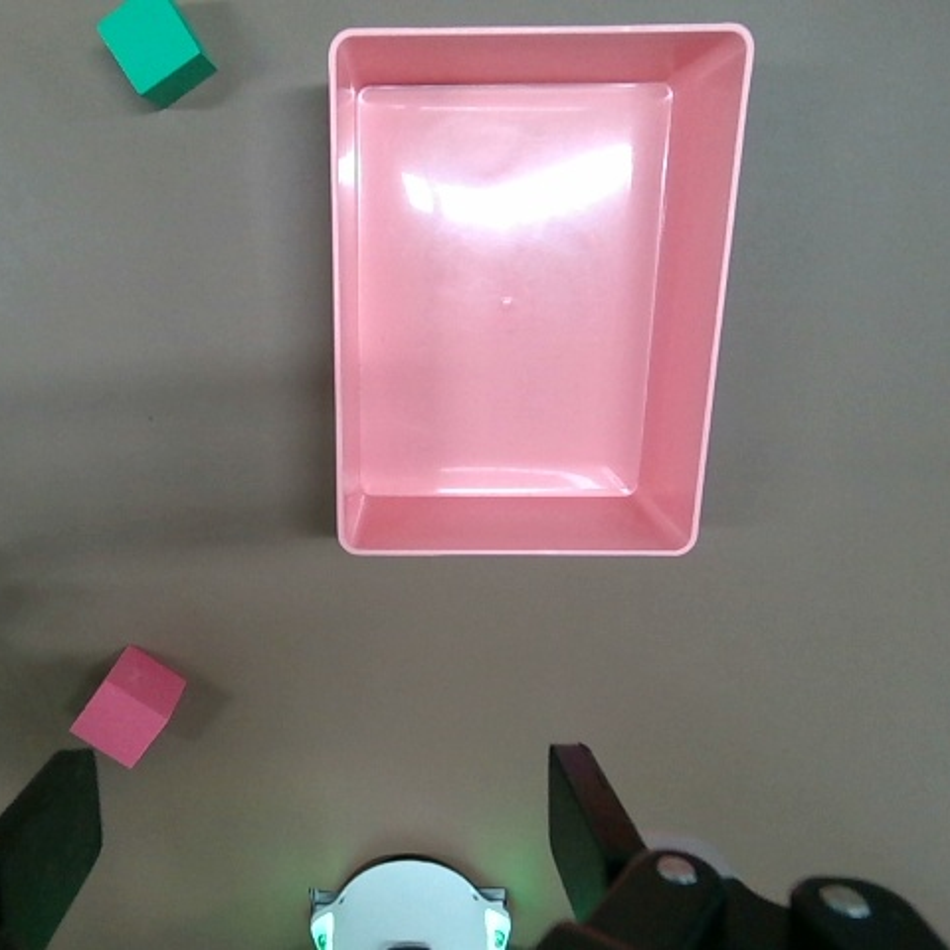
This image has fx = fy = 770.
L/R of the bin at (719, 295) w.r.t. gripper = Right
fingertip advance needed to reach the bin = 32.3 cm
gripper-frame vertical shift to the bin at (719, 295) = Up 13.6 cm
